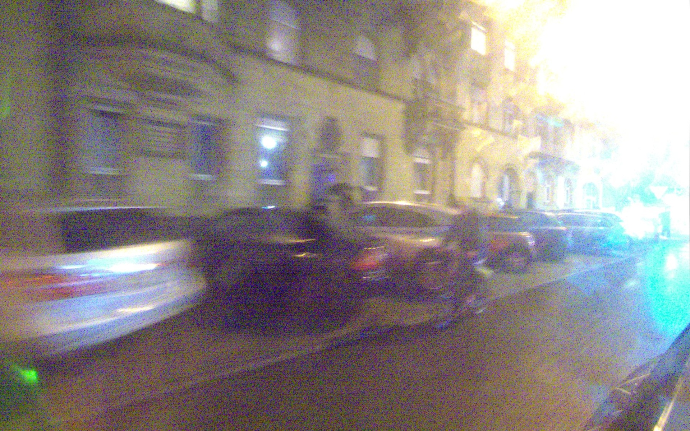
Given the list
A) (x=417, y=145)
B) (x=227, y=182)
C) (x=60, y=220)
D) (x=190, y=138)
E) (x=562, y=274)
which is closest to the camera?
(x=60, y=220)

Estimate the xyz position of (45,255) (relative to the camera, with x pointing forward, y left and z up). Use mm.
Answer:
(2721, 2246, -328)

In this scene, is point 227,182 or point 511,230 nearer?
point 511,230

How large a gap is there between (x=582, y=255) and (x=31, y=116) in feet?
51.7

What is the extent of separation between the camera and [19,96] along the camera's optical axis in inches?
289

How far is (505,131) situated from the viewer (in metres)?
20.0

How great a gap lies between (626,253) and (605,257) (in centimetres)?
206

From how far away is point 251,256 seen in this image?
196 inches

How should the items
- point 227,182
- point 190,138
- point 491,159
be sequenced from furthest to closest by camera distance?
point 491,159 → point 227,182 → point 190,138

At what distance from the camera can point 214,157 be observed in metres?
10.5

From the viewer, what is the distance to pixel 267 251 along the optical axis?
16.2 ft

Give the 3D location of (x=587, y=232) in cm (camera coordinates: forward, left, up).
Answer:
(1254, -870, -72)

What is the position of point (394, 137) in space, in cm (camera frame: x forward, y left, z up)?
(1446, -219, 290)

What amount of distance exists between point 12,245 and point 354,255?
3.31 m

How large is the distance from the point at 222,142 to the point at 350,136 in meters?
4.70

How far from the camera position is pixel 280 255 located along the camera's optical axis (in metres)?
4.88

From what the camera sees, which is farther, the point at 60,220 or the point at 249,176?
the point at 249,176

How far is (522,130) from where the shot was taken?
21506mm

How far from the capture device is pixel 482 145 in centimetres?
1862

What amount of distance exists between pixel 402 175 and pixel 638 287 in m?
8.75

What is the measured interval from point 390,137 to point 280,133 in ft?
15.3

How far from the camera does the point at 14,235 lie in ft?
9.07

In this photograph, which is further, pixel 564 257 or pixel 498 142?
pixel 498 142
